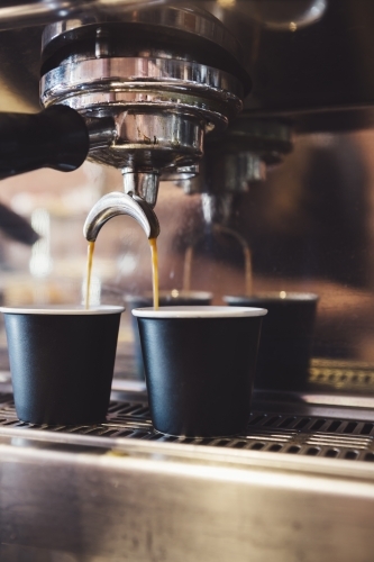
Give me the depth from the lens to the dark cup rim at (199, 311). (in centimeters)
49.6
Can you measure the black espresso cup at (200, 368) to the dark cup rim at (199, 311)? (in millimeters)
26
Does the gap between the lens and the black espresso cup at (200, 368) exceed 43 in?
No.
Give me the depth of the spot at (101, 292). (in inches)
25.8
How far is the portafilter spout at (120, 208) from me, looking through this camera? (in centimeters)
52.1
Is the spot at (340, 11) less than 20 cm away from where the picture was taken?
No.
